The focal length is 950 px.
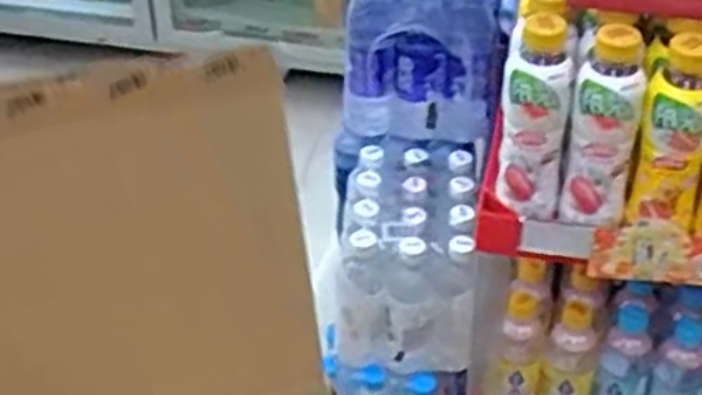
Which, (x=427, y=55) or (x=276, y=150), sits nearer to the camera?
(x=276, y=150)

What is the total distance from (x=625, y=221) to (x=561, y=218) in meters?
0.062

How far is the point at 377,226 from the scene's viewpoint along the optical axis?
111.3cm

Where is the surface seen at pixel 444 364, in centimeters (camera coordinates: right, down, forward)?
(11.4, 20.2, 116.1)

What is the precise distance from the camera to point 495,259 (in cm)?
102.4

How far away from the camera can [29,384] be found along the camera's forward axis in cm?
55.0

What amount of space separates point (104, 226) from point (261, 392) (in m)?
0.136

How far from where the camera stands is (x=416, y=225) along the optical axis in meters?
1.108

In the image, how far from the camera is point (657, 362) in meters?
1.056

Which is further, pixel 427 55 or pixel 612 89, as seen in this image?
pixel 427 55

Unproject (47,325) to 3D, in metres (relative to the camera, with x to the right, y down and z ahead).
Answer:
(-0.166, 0.070, 0.546)

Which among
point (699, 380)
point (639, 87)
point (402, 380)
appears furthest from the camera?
point (402, 380)

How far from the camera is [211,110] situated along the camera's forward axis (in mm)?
535

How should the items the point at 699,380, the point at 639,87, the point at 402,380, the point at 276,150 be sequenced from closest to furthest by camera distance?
the point at 276,150
the point at 639,87
the point at 699,380
the point at 402,380

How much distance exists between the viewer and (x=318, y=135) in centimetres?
237.8

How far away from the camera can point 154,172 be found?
538mm

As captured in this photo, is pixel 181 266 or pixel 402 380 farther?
pixel 402 380

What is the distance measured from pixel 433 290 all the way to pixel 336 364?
0.179m

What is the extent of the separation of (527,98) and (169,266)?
1.361 ft

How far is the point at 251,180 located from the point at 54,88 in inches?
4.62

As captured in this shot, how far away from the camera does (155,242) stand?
1.818 ft

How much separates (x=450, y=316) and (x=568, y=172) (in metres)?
0.280

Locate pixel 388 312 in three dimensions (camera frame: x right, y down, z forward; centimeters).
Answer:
(4.4, 13.2, 110.9)
